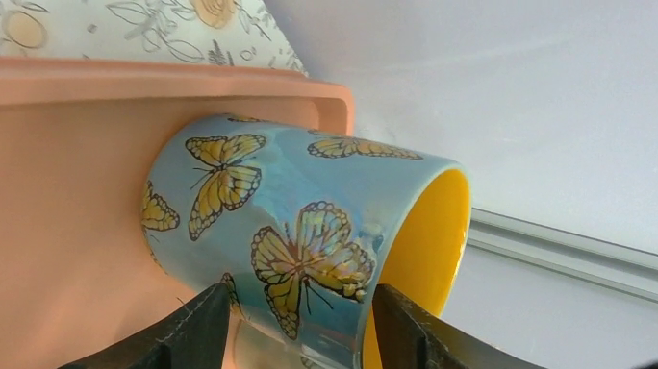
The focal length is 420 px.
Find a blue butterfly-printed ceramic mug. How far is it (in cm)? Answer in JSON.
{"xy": [296, 213], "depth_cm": 13.8}
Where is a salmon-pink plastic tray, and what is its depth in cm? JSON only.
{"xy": [30, 136], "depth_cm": 14.0}
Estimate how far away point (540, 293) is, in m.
0.34
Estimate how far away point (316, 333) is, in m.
0.14
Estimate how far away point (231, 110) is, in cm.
20.7
